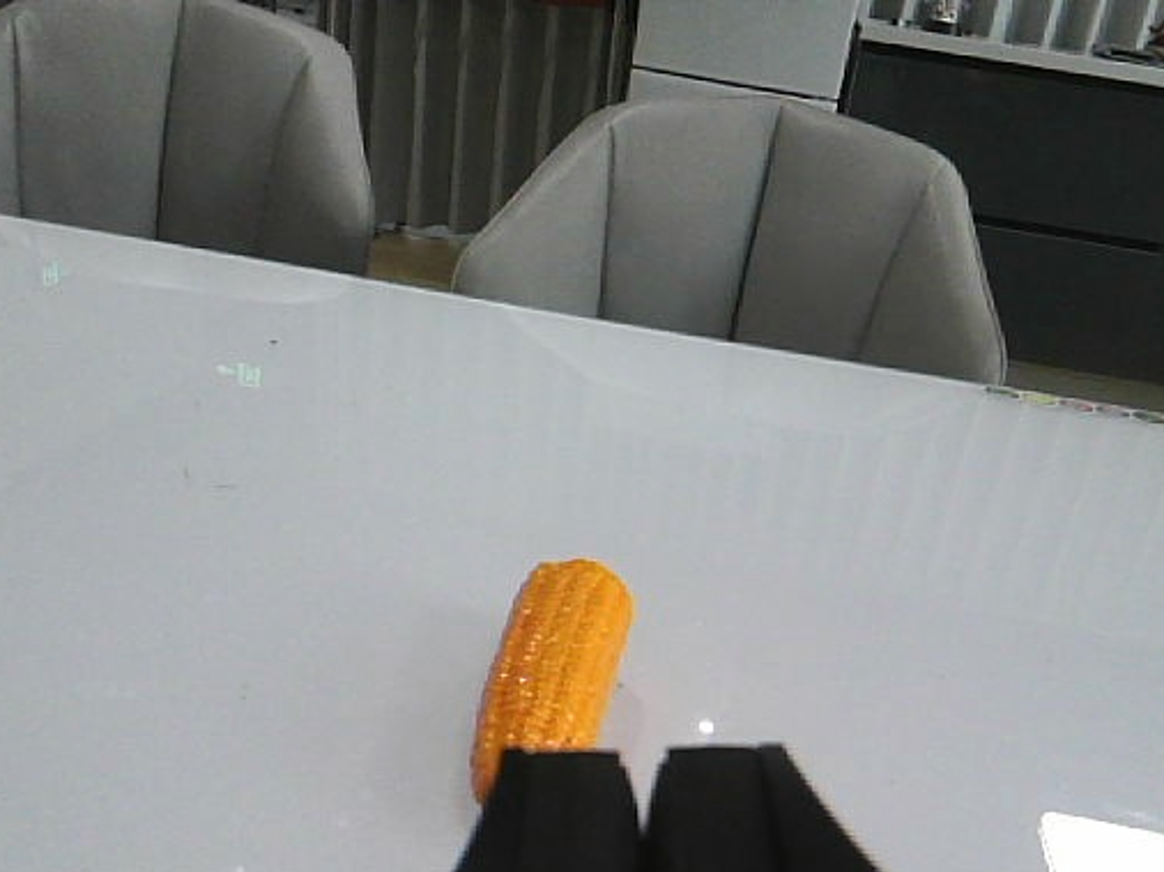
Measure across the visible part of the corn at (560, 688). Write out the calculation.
Actual span ~ 4.4 cm
Edges: (490, 666), (611, 704)
Span in the image = sqrt((611 - 490)**2 + (704 - 666)**2) = 127 px
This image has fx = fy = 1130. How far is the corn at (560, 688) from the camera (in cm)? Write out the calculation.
Distance = focal length * actual span / span in the image = 1130 * 4.4 / 127 = 39.1 cm
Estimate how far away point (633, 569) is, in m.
0.538
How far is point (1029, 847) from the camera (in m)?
0.398
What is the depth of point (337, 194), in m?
1.086
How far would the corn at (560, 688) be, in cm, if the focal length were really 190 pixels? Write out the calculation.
Distance = focal length * actual span / span in the image = 190 * 4.4 / 127 = 6.6 cm
